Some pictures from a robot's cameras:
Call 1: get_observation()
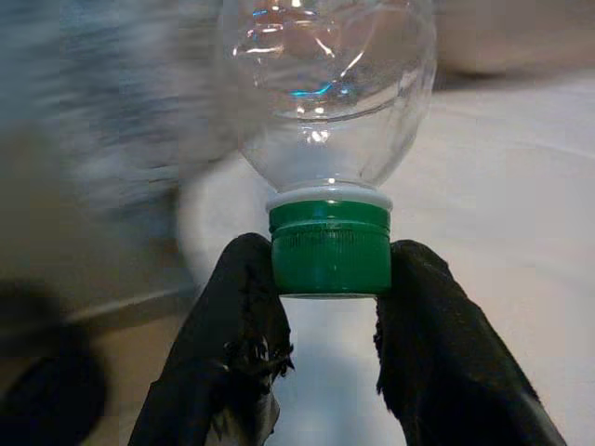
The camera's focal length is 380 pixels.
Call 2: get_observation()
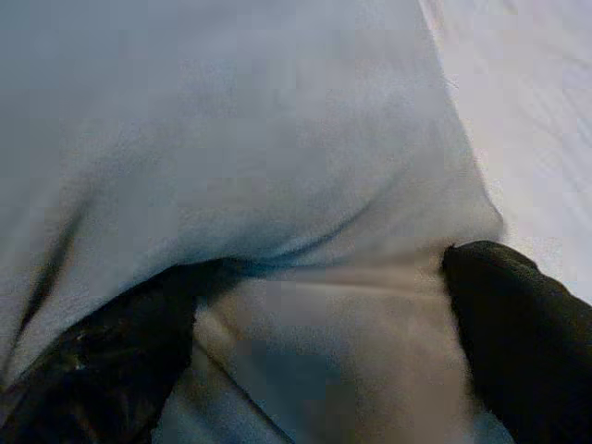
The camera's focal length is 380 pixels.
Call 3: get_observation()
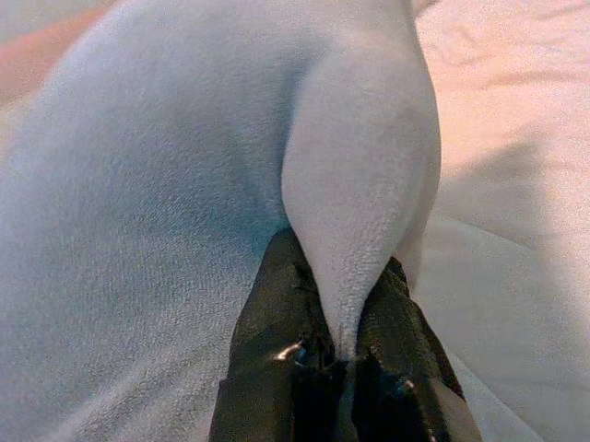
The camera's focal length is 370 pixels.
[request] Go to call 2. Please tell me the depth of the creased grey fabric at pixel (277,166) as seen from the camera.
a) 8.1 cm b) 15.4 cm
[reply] a)
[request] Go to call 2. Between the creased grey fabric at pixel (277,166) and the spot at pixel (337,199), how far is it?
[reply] 1.9 cm.
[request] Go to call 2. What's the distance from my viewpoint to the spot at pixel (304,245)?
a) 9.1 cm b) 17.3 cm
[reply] a)
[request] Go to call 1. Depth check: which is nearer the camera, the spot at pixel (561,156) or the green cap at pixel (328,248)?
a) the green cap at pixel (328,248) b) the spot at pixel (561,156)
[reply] a)
